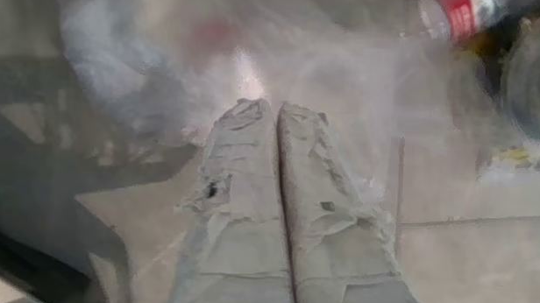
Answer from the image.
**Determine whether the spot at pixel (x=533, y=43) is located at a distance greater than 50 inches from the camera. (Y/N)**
N

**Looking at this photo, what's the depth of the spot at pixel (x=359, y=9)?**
That's 0.694 meters.

